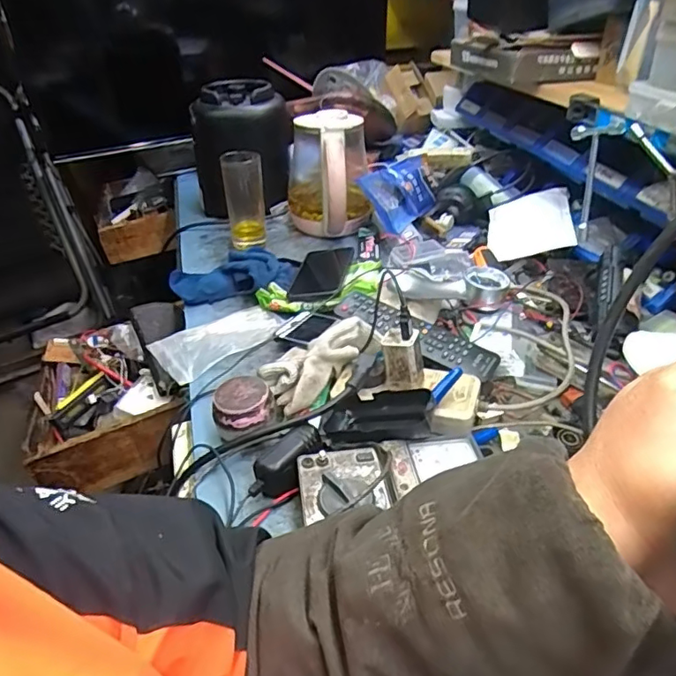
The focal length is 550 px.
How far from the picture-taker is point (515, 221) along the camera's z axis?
936 mm

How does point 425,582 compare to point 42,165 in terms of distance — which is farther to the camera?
point 42,165

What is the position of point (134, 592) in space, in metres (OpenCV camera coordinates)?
(-0.088, 0.110, 0.238)

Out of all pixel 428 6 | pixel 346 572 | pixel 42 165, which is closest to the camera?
pixel 346 572

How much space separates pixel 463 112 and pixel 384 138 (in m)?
0.189

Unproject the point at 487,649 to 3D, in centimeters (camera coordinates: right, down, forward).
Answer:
(6.0, 12.4, 22.0)

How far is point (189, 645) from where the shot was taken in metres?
0.255

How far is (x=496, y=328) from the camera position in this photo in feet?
2.214

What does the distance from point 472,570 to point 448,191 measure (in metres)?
0.901

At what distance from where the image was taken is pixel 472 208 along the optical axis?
1.008 m

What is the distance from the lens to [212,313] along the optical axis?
0.810 m

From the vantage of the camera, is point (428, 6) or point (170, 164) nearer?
point (428, 6)

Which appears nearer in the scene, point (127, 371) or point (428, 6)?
point (127, 371)

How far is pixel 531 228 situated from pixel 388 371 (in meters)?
0.483

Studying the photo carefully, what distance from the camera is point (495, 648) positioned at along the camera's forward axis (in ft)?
0.715

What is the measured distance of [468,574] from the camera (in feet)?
0.729

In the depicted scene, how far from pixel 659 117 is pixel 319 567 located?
567 millimetres

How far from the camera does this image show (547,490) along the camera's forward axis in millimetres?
212

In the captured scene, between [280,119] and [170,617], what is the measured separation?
99.1 centimetres

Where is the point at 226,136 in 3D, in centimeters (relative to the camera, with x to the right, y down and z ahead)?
(-20.8, -37.6, 102.6)

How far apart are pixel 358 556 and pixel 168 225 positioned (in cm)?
130.4

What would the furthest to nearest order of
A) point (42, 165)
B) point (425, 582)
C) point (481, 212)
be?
1. point (42, 165)
2. point (481, 212)
3. point (425, 582)

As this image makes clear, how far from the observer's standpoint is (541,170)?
3.183 feet
